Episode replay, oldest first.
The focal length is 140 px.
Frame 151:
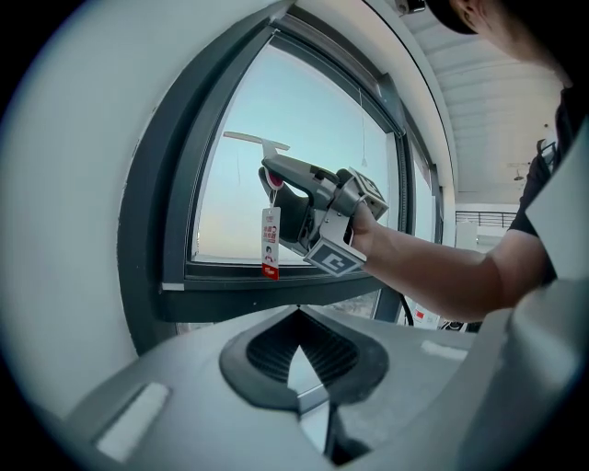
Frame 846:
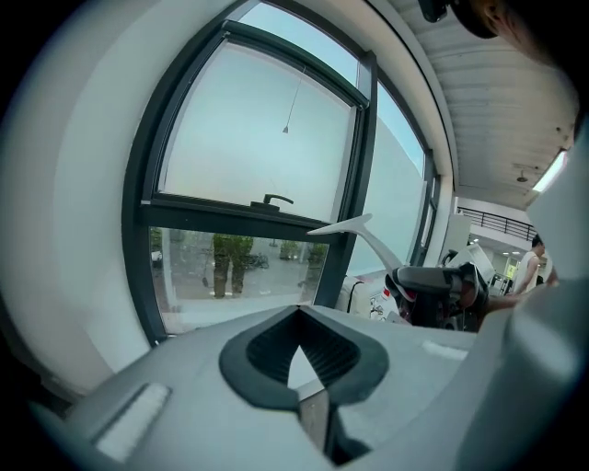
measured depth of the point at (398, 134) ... 951 mm.
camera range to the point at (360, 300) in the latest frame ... 812 mm.
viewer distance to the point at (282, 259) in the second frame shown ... 744 mm.
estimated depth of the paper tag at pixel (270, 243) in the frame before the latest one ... 183 mm.
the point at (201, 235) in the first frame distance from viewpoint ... 235 mm.
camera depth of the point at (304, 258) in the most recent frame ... 811 mm.
